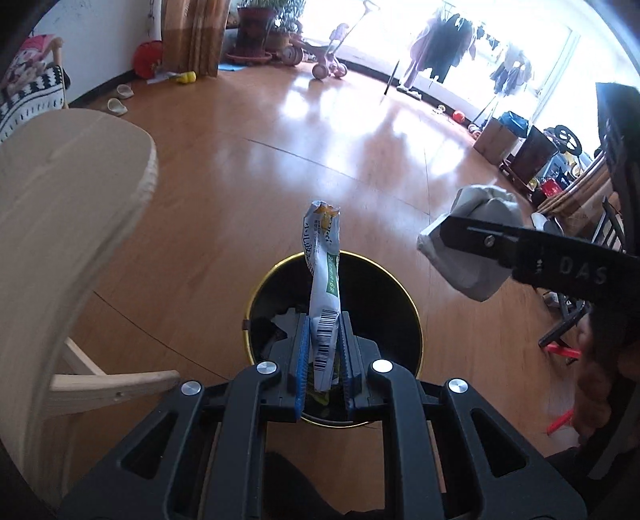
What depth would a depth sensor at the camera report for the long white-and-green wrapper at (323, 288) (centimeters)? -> 12.8
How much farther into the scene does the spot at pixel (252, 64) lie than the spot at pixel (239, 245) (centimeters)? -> 102.0
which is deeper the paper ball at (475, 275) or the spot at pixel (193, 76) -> spot at pixel (193, 76)
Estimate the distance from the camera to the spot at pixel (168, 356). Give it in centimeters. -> 42.1
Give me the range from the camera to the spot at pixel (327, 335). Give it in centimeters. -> 11.5
